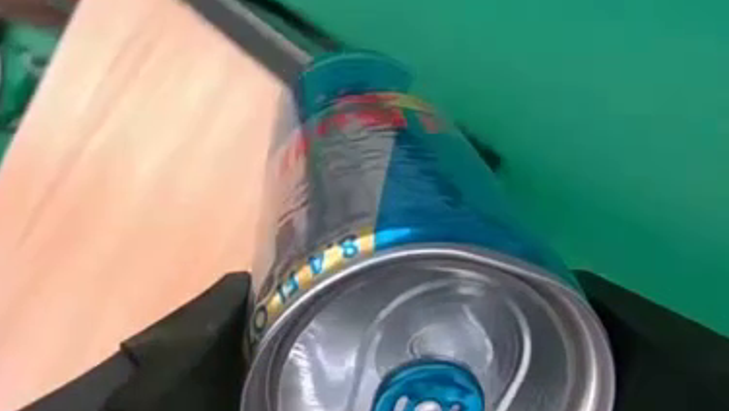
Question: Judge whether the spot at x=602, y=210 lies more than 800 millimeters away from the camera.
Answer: No.

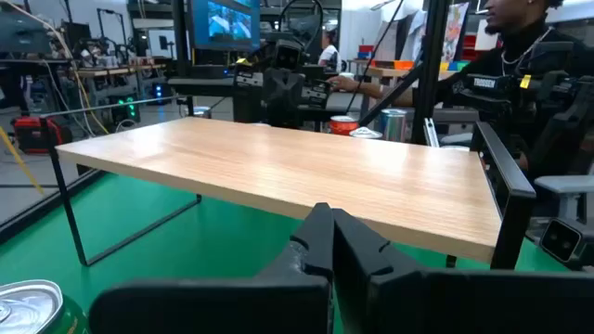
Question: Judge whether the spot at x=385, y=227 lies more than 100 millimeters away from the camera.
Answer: Yes.

